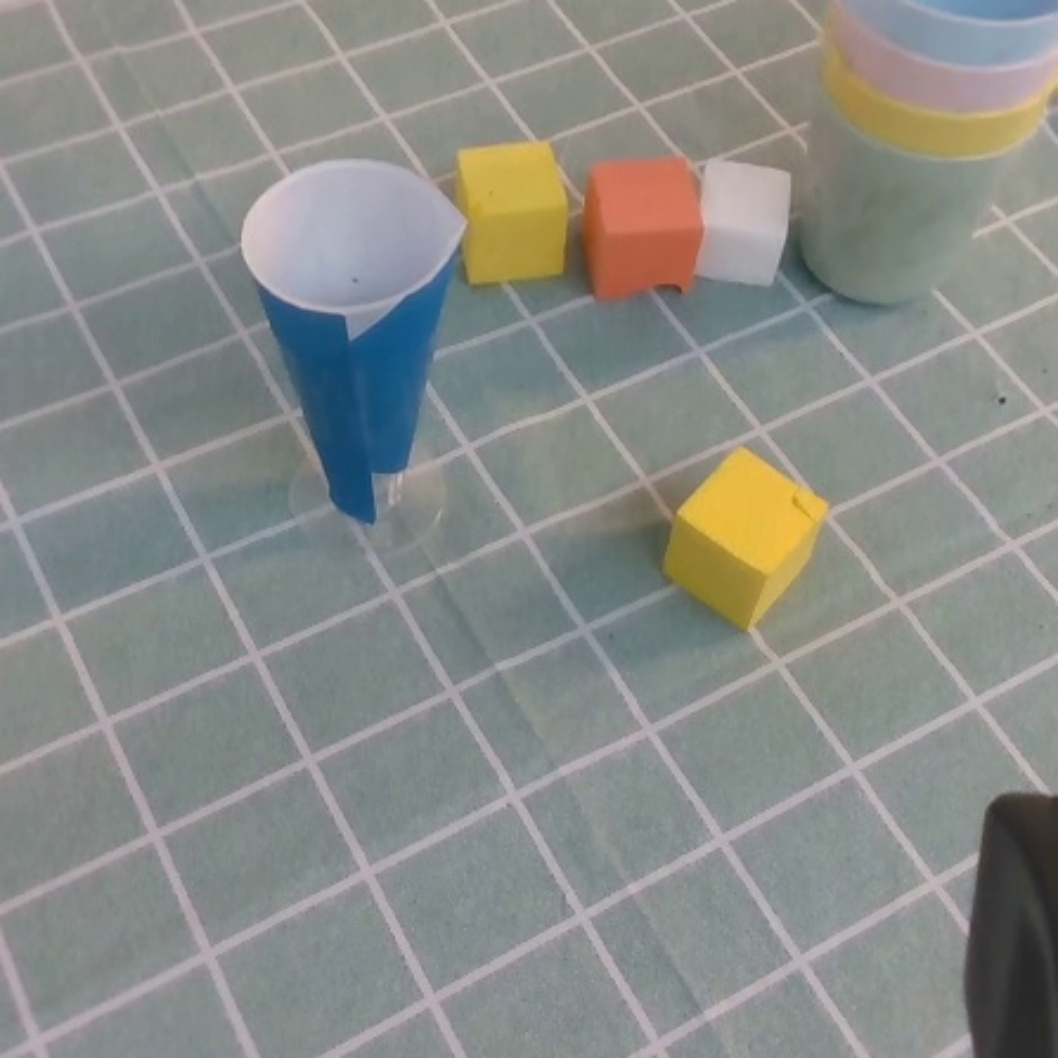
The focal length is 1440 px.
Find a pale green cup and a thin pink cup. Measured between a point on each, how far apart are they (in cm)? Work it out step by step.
Pale green cup: at (900, 216), depth ≈ 49.4 cm
Thin pink cup: at (952, 69), depth ≈ 43.8 cm
Gap across the image ≈ 3.2 cm
Depth gap = 49.4 - 43.8 = 5.6 cm
Straight-line distance = sqrt(gap across the image^2 + depth gap^2) = sqrt(3.2^2 + 5.6^2) = 6.4 cm
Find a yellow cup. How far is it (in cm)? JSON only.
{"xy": [938, 121], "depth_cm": 45.4}
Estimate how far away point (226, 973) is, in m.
0.40
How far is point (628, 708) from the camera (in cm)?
45.1
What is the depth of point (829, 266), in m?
0.54
